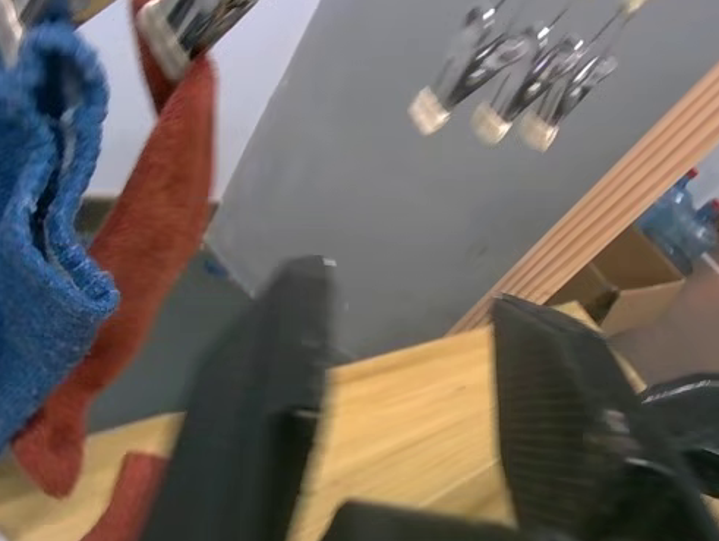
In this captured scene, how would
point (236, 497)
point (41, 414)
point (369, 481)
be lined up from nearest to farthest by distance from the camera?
point (236, 497) → point (41, 414) → point (369, 481)

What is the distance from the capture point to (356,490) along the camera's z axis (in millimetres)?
319

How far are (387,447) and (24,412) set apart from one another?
0.213m

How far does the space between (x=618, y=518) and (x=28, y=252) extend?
0.465 feet

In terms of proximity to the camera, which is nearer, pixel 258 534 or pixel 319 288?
pixel 258 534

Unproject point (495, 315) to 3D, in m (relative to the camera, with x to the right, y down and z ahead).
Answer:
(0.024, 0.008, 0.100)

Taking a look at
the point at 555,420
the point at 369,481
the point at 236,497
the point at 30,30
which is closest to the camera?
the point at 236,497

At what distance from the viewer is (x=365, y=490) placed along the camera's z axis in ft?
1.054

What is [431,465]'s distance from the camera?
0.351 meters

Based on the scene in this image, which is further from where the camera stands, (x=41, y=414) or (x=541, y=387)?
(x=41, y=414)

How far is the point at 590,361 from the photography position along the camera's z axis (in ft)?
0.250

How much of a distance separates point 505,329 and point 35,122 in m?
0.116

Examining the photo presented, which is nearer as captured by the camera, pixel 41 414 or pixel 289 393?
pixel 289 393

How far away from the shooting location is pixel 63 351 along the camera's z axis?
165 millimetres

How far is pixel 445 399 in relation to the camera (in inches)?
15.63

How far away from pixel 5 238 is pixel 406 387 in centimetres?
29.4

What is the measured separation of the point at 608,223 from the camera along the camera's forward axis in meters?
0.570

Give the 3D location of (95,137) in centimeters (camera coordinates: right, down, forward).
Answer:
(-6.5, -3.3, 14.3)

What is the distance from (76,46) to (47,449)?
15.1 centimetres

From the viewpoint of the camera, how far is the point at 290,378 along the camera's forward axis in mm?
63

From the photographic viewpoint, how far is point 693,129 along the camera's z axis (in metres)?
0.487

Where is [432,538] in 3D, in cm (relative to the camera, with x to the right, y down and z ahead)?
(0.6, 2.2, 4.6)

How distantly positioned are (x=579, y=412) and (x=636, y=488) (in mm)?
11
